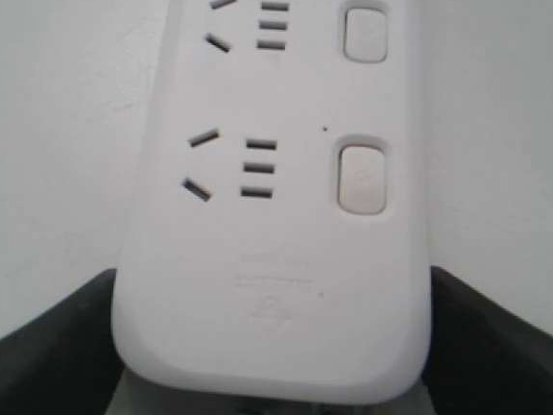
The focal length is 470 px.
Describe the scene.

A white power strip with slotted outlets and rounded rectangular switches fills the middle of the view. It is over a plain, pale surface, and dark gripper parts show at the lower left and right.

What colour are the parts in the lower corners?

Black

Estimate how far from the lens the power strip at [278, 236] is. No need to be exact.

4 in.

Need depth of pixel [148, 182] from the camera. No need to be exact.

4 in.

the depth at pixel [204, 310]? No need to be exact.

4 in.

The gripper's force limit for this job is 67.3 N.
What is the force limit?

67.3 N

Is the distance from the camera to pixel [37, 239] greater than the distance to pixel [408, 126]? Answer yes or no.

Yes.

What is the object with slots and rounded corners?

It is a power strip with outlets and switches.

